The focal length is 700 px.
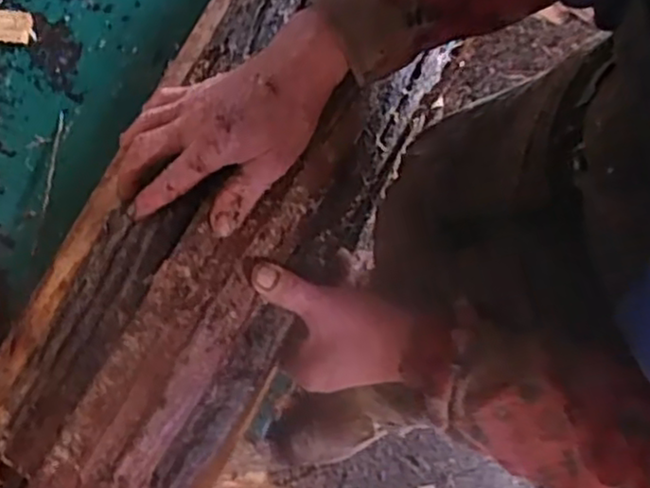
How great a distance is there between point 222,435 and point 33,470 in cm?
12.7

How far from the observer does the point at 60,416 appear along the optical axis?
44.0 cm

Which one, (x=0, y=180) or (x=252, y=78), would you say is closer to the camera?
(x=252, y=78)

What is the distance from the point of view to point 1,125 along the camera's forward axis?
21.41 inches

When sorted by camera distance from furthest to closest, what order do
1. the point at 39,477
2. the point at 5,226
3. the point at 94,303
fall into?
the point at 5,226, the point at 94,303, the point at 39,477

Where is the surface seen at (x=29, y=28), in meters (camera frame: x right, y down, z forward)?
(-0.253, -0.185, 0.565)

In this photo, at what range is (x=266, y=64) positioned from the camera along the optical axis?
0.452m

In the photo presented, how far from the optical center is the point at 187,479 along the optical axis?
469 millimetres

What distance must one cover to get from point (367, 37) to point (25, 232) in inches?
11.89

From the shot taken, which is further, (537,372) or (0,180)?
(0,180)

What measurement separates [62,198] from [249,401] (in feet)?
0.725

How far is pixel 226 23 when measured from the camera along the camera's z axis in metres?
0.541

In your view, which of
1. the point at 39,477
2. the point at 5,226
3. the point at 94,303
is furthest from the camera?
the point at 5,226

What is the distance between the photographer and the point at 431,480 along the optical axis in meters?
1.373

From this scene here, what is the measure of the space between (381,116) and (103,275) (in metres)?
0.233

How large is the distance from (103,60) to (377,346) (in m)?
0.327

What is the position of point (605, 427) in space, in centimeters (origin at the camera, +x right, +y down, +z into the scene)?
(15.5, 10.3, 43.3)

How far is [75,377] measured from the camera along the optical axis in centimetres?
44.8

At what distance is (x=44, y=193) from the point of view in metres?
0.537

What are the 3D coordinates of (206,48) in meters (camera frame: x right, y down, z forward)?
(-0.094, -0.154, 0.541)

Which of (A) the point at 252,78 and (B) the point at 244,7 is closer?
(A) the point at 252,78

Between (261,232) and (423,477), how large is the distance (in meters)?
1.022

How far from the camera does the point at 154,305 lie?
45.2cm
